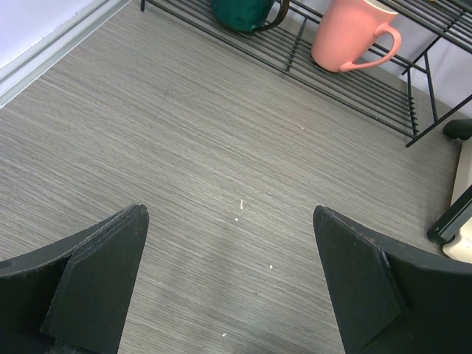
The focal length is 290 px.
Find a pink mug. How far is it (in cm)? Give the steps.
Position in the image: (351, 25)
Edge pixels: (316, 35), (400, 35)
Span in the image = 400 - 316 = 84 px
Real span ~ 10.5 cm
Distance from the camera = focal length * real span / span in the image = 290 * 10.5 / 84 = 36.2 cm
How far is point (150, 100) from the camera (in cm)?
31.8
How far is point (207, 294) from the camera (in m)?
0.243
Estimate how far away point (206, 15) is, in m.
0.409
